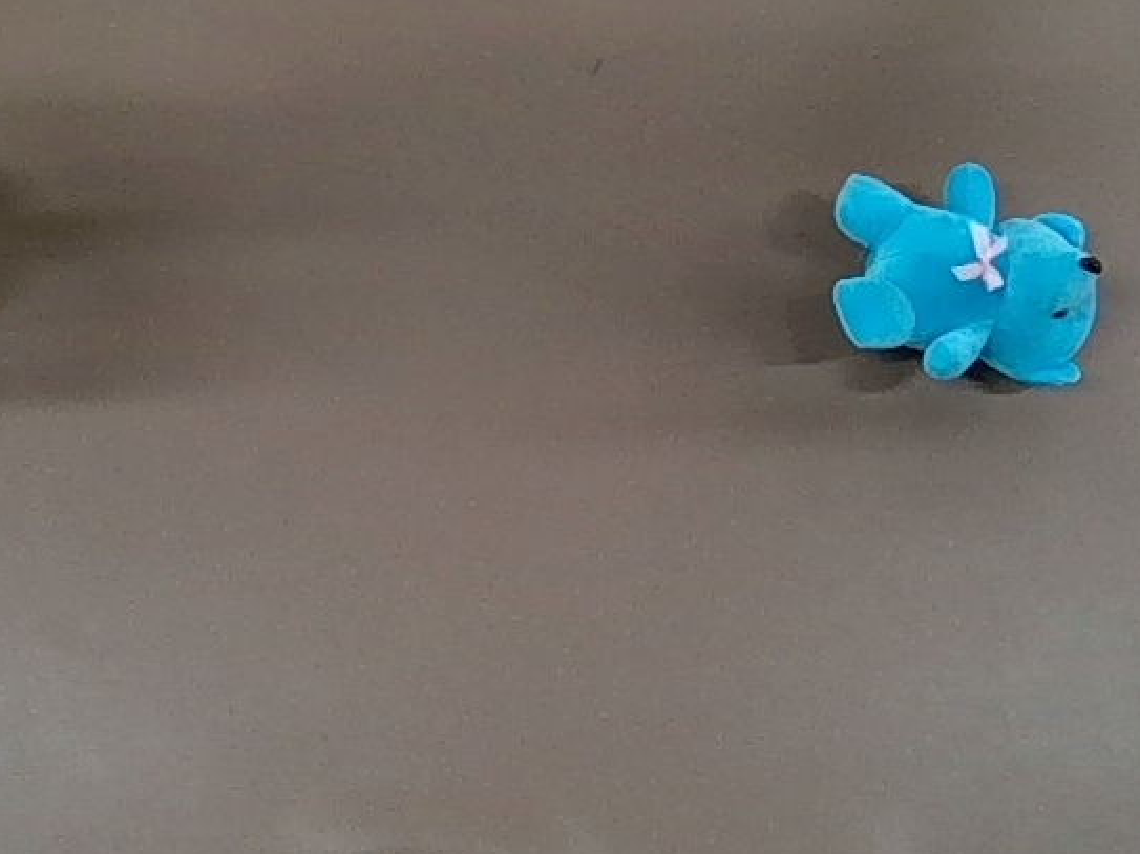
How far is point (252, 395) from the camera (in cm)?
109.7
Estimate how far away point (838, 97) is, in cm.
117.7
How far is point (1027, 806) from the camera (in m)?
0.98
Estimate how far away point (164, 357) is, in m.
1.11
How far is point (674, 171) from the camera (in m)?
1.16
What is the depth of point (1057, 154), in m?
1.16
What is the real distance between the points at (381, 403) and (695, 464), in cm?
24.9
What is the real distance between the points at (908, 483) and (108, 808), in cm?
64.2
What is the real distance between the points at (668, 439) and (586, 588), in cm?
13.2
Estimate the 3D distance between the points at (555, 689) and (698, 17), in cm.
57.7
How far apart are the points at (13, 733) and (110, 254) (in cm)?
37.5
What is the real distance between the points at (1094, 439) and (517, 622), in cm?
47.1
